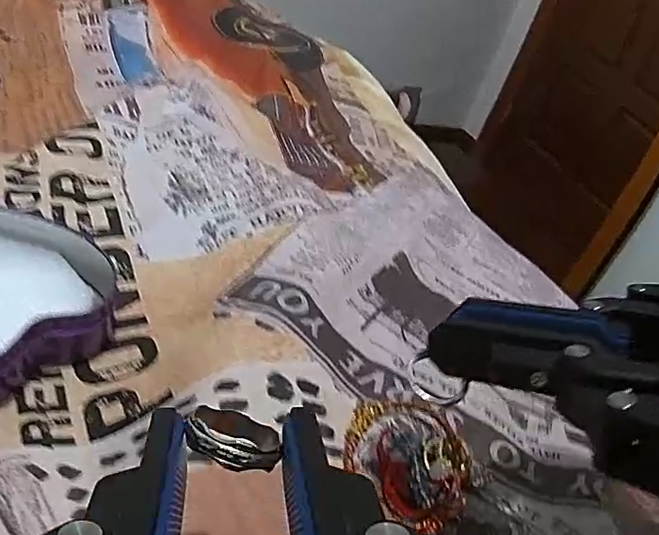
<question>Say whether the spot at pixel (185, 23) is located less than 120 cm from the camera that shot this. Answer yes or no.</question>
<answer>Yes</answer>
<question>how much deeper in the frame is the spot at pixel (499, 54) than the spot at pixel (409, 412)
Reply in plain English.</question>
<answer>The front-to-back separation from the spot at pixel (409, 412) back to the spot at pixel (499, 54) is 193.6 cm.</answer>
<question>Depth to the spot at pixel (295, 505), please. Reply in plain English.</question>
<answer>Measured from the camera, the spot at pixel (295, 505) is 9.3 cm away.</answer>
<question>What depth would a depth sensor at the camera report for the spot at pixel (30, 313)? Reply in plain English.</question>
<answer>The z-distance from the camera to the spot at pixel (30, 313) is 22.7 cm.</answer>
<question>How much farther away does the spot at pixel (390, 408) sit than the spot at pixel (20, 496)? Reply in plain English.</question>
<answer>The depth offset of the spot at pixel (390, 408) relative to the spot at pixel (20, 496) is 6.7 cm.</answer>
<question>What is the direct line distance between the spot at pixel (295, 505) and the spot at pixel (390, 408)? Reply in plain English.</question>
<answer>Measured point to point, the spot at pixel (295, 505) and the spot at pixel (390, 408) are 16.1 cm apart.</answer>
